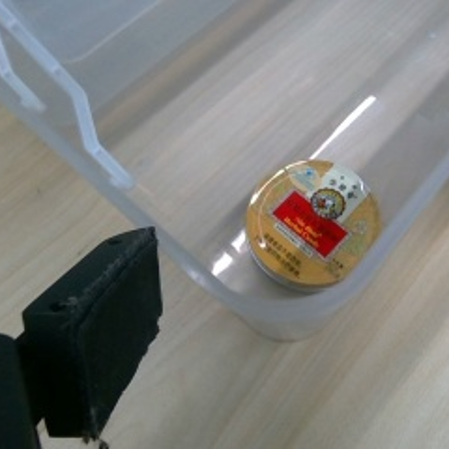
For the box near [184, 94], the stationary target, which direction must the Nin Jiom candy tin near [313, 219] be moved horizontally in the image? left
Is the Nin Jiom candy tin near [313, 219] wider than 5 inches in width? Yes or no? no
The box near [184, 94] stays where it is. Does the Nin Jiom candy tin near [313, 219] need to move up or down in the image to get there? up
